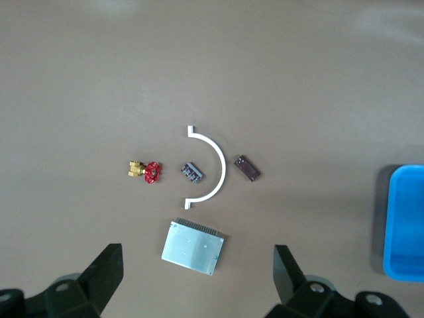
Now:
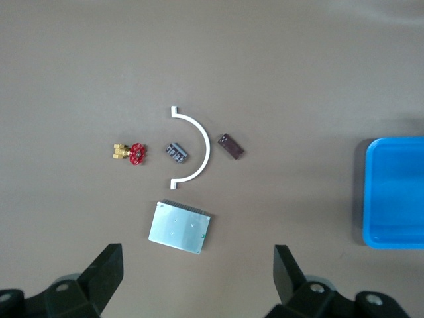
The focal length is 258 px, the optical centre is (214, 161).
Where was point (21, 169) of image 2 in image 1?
[39, 183]
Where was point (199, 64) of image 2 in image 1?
[217, 83]
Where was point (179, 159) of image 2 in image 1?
[194, 179]
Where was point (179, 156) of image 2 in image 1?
[195, 176]
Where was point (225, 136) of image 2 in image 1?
[242, 157]
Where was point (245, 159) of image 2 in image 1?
[261, 182]
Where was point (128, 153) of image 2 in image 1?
[144, 171]
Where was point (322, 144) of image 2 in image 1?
[343, 168]
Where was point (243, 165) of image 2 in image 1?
[259, 188]
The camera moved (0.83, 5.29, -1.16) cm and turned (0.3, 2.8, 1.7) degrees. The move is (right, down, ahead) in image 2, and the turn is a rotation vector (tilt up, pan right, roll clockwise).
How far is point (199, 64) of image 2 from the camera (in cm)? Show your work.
Match in image 1: (217, 83)
Lens distortion: small
Corrected for the turn = (217, 83) rotated by (-0.3, -2.8, -1.7) degrees = (202, 85)
Shift in y = 85 - 64 = 21 px
Pixels from centre = 85 - 161 = -76 px
Depth = (focal length * move down - pixels from centre * move ahead) / shift = (258 * 5.29 - (-76) * (-1.16)) / 21 = (1364.82 - 88.16) / 21 = 1276.66 / 21 = 60.8 cm
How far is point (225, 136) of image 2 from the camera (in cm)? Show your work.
Match in image 1: (242, 157)
Lens distortion: small
Corrected for the turn = (242, 157) rotated by (-0.3, -2.8, -1.7) degrees = (229, 158)
Shift in y = 158 - 136 = 22 px
Pixels from centre = 158 - 161 = -3 px
Depth = (focal length * move down - pixels from centre * move ahead) / shift = (258 * 5.29 - (-3) * (-1.16)) / 22 = (1364.82 - 3.48) / 22 = 1361.34 / 22 = 61.9 cm
